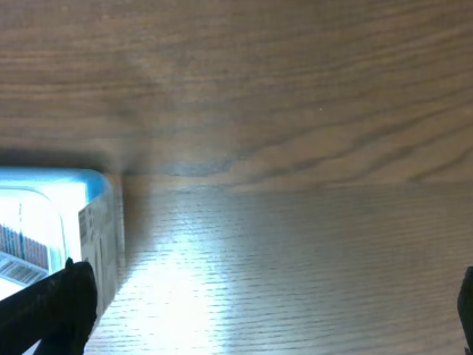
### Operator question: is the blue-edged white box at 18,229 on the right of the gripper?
no

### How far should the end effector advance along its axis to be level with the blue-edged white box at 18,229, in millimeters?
Something like 134 millimetres.

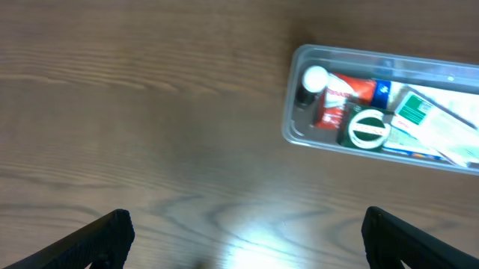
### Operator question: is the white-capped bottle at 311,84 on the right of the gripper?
yes

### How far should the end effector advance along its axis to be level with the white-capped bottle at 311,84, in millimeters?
Something like 233 millimetres.

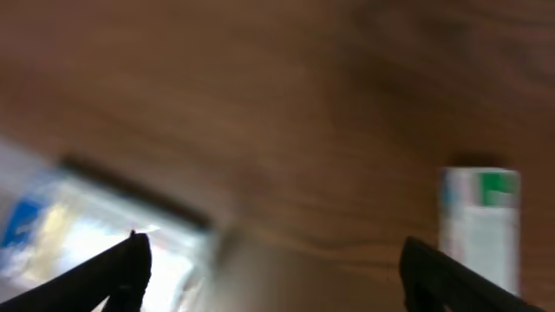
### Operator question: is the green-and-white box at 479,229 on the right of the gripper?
yes

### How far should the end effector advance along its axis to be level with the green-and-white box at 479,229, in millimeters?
Something like 141 millimetres.

